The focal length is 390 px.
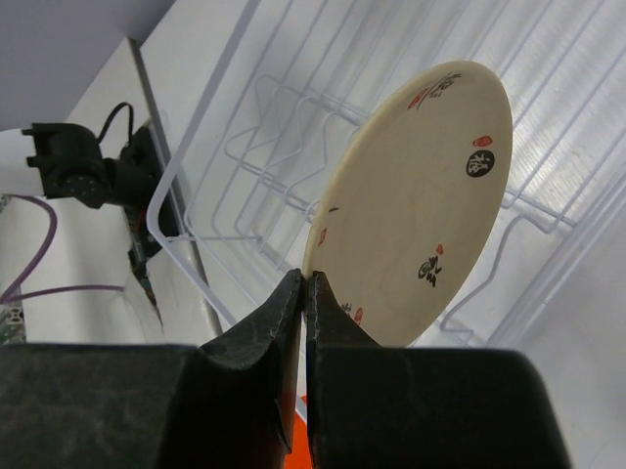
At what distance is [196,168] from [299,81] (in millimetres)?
185

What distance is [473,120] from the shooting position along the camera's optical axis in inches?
6.66

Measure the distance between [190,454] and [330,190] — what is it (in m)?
0.106

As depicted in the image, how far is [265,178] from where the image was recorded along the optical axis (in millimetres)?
425

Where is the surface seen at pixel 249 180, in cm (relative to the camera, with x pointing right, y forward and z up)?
(-8.3, 44.8, 6.1)

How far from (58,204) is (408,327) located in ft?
2.540

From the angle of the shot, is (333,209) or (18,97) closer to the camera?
(333,209)

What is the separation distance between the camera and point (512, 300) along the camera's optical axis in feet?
0.924

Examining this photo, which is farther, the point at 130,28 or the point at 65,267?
the point at 65,267

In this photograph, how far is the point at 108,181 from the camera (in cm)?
47.6

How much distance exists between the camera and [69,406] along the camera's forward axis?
0.031 metres

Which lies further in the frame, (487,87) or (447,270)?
(447,270)

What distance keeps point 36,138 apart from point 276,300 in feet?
1.499

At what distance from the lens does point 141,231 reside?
0.538 m

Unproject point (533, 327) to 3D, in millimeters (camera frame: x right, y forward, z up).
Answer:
(151, 272, -68)

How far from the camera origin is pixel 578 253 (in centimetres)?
26.2

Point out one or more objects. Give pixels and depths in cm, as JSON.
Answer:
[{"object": "cream plate", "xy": [421, 205], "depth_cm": 18.3}]

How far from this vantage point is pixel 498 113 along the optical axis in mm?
172
